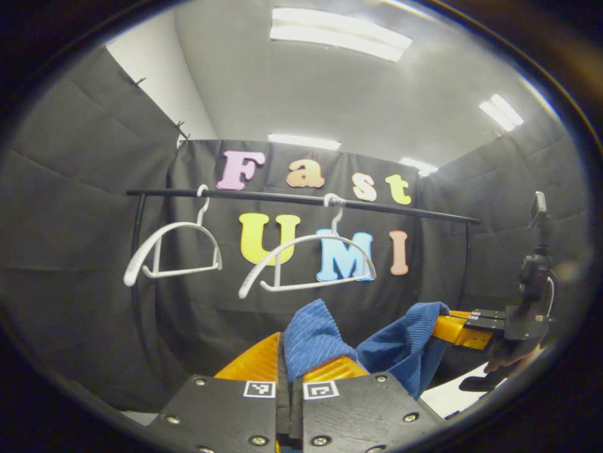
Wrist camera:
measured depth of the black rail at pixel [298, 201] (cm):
41.9
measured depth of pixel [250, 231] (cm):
106.3
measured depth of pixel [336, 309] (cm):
93.5
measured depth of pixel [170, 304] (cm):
82.8
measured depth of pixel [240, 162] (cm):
121.0
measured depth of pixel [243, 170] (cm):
119.6
